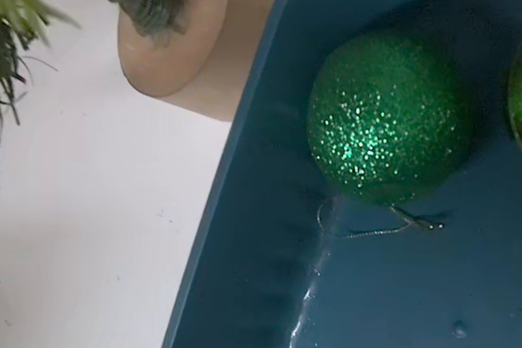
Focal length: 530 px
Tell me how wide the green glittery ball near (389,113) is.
5.2cm.
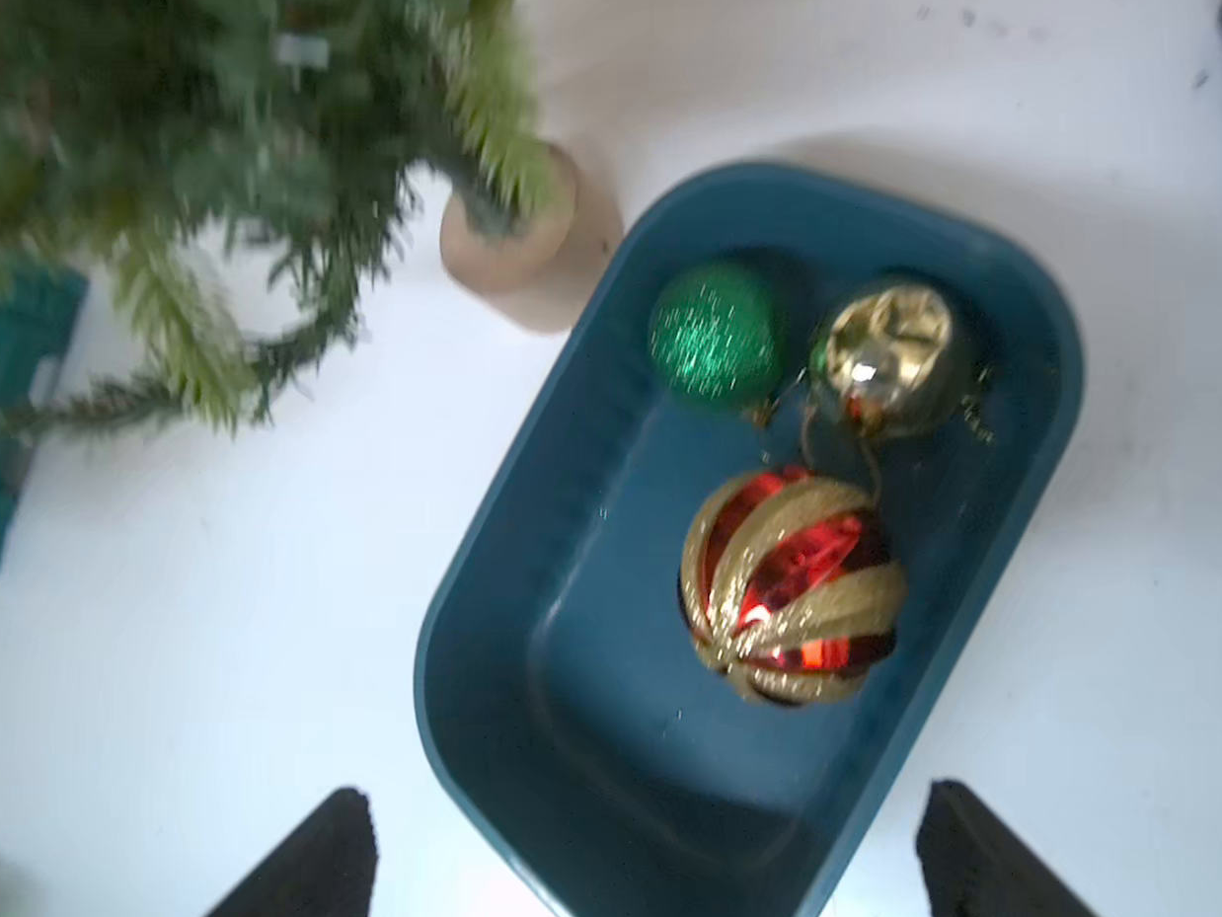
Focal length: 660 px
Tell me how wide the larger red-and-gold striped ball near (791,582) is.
7.2cm.
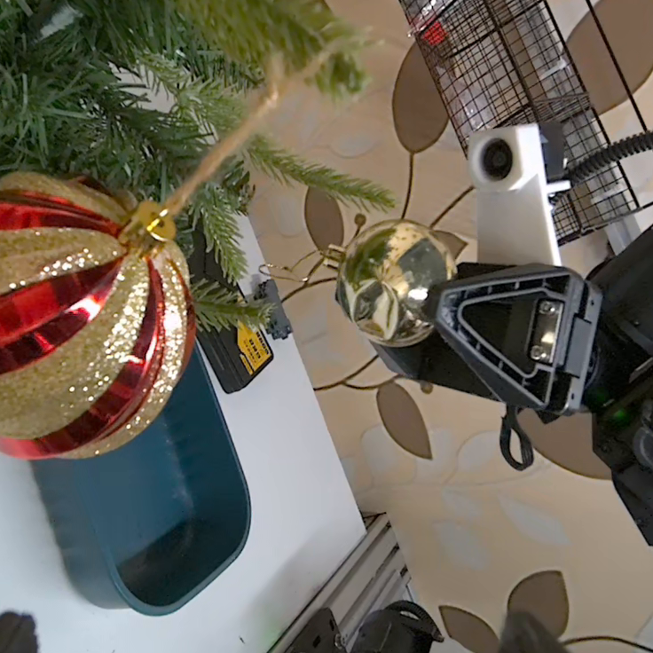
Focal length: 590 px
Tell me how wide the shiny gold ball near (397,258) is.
4.6cm.
